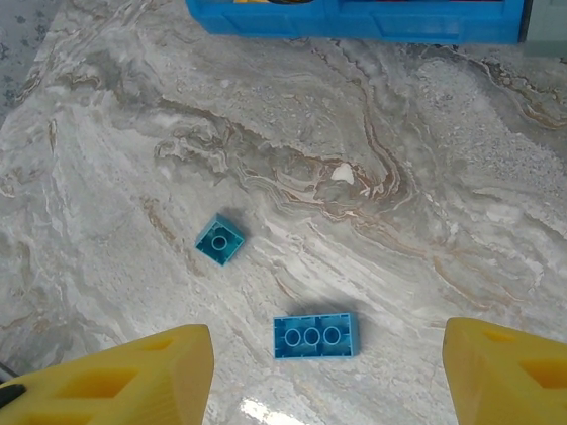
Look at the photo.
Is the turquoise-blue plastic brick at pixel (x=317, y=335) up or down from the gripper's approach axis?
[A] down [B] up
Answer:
[A] down
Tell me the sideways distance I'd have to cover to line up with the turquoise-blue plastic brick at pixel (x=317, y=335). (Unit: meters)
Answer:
left by 0.004 m
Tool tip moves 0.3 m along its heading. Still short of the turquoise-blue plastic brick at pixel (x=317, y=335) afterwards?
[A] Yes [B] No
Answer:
[B] No
